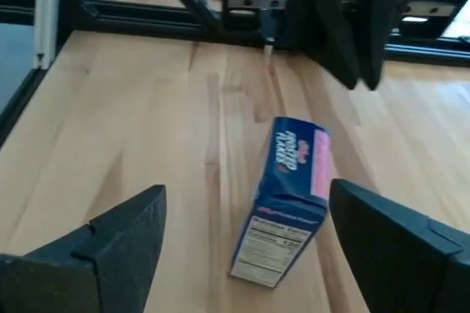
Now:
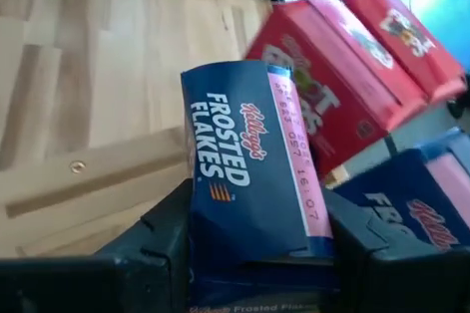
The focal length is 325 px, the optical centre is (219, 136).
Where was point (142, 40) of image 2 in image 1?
[399, 133]
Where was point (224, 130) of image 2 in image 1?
moved
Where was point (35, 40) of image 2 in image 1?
hidden
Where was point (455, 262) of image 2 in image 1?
on the gripper
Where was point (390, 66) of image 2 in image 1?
out of view
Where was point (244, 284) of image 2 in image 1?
moved
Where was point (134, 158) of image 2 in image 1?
out of view
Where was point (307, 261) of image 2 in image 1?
on the gripper
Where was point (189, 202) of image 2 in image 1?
on the gripper
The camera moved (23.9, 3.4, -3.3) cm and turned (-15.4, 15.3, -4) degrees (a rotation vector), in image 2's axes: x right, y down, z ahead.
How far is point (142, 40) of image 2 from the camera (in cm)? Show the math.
Match in image 1: (399, 133)
Lens distortion: small
With the camera's turn undone = (399, 133) rotated by (15.4, -15.3, 4) degrees = (304, 57)
Disparity in x = 304 - 142 = 162 px
Pixels from centre = 304 - 219 = 85 px
Depth = (focal length * move right - pixels from centre * move ahead) / disparity = (325 * 23.9 - 85 * (-3.3)) / 162 = (7767.5 - (-280.5)) / 162 = 8048 / 162 = 49.7 cm
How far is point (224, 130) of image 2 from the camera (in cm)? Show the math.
Match in image 1: it moved, so can't triangulate
Depth: about 9.5 cm
